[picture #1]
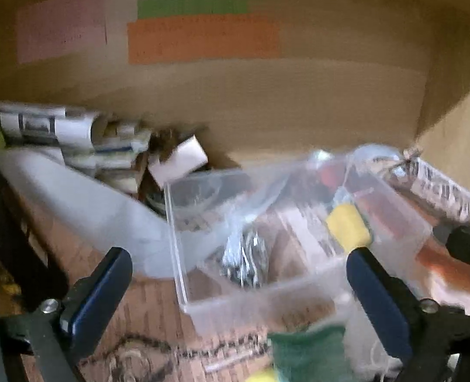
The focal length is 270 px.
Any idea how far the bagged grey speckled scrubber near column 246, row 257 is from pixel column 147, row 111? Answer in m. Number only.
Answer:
0.242
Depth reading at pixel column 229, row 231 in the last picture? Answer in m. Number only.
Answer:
0.333
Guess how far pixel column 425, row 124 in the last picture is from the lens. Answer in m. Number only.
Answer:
0.416
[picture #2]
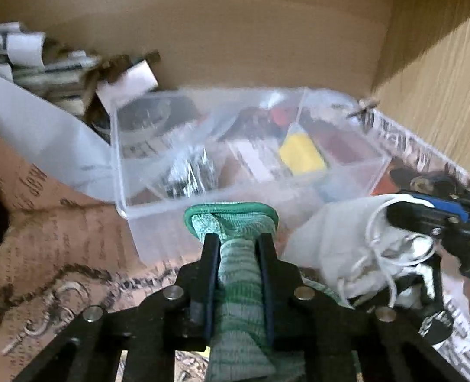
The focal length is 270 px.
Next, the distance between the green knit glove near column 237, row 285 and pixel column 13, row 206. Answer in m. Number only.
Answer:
0.257
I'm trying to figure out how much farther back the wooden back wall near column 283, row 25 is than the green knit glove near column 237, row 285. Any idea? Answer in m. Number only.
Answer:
0.257
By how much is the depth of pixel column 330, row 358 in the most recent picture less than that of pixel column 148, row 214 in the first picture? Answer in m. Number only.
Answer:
0.241
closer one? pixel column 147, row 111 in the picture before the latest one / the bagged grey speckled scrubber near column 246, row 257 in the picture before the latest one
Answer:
bagged grey speckled scrubber near column 246, row 257 in the picture before the latest one
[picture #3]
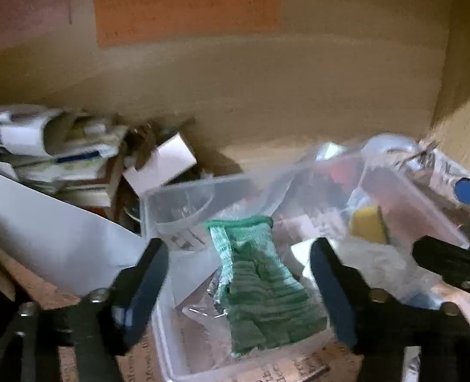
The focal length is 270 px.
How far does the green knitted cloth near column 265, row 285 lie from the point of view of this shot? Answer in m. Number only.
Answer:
0.178
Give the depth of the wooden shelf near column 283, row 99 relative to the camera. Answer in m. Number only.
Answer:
0.318
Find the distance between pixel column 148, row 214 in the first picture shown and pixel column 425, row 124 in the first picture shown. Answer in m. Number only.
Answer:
0.518
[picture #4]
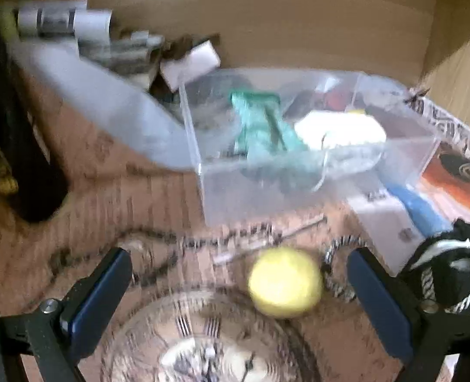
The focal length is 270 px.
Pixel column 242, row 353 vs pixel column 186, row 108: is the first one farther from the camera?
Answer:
no
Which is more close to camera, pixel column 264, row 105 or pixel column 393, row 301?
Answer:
pixel column 393, row 301
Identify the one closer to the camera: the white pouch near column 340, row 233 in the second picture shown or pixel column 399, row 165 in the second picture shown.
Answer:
white pouch near column 340, row 233 in the second picture shown
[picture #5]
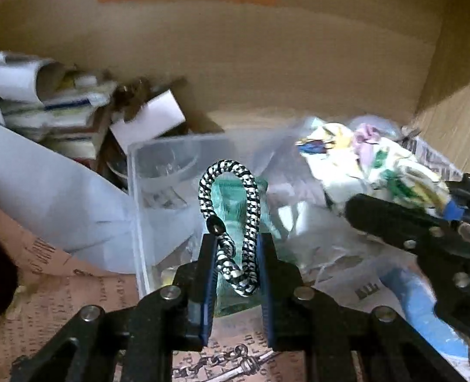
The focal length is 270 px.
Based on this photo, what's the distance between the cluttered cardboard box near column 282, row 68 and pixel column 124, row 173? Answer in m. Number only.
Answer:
0.233
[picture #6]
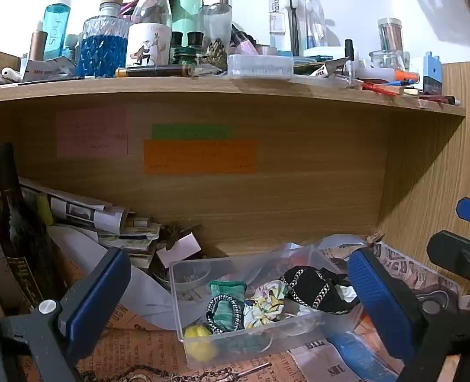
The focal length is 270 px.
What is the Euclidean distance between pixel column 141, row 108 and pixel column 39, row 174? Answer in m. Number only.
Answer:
0.249
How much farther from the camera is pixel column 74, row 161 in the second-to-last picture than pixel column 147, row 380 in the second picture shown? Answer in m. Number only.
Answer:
0.160
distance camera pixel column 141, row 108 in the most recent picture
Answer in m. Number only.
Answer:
0.430
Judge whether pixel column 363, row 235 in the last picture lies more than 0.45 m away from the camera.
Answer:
yes
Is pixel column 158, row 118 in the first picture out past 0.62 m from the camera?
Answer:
no
